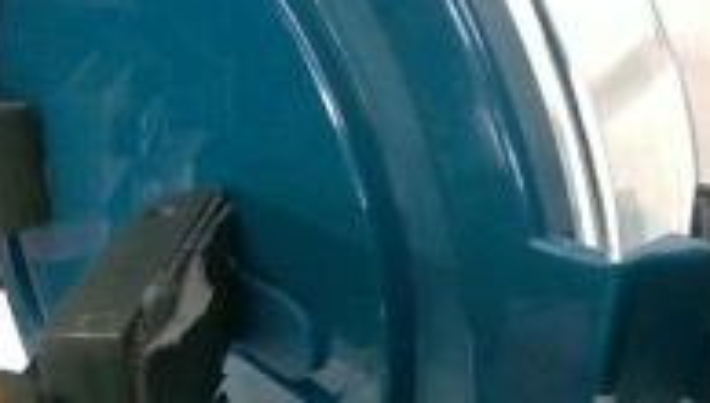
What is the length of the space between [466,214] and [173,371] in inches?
1.20

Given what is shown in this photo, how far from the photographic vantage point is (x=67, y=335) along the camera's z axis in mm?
65

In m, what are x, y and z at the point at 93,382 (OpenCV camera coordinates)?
(-0.021, 0.015, 0.065)

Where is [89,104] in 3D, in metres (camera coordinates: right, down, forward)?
(-0.042, -0.015, 0.127)

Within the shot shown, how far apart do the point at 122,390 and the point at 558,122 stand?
0.139 feet

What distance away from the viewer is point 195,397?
3.16 inches

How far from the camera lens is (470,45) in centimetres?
6.7

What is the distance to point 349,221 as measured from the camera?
0.262 ft

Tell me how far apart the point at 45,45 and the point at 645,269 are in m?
0.110

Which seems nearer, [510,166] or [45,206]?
[510,166]

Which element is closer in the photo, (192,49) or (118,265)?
(118,265)

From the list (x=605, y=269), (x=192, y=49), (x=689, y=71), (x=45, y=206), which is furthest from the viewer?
(x=689, y=71)

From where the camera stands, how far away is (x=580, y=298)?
0.205 ft

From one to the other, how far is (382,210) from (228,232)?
0.079 ft

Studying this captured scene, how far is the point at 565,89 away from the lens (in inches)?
2.72

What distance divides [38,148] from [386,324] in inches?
3.69

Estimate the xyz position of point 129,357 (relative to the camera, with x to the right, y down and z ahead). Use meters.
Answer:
(-0.018, 0.013, 0.066)

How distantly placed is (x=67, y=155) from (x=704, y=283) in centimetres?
10.9

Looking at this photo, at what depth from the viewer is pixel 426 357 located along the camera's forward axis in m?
0.078

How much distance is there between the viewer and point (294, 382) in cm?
9.1

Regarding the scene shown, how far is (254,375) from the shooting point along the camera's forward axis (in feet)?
0.318

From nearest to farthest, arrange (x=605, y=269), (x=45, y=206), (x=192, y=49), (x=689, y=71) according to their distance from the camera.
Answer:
(x=605, y=269)
(x=192, y=49)
(x=45, y=206)
(x=689, y=71)

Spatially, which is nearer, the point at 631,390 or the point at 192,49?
the point at 631,390
